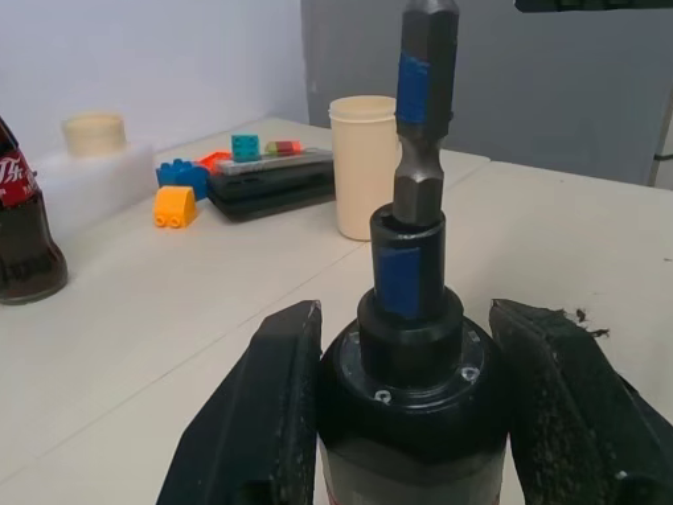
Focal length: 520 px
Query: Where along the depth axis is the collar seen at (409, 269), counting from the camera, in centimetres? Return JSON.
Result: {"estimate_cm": 7.2}
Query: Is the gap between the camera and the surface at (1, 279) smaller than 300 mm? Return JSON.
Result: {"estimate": false}
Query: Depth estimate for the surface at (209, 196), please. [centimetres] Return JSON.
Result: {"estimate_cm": 55.0}
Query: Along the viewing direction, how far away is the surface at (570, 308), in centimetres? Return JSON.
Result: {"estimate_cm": 35.6}
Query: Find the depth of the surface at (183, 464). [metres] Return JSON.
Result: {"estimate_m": 0.063}
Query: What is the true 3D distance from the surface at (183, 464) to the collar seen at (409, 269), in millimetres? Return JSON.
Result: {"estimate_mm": 38}
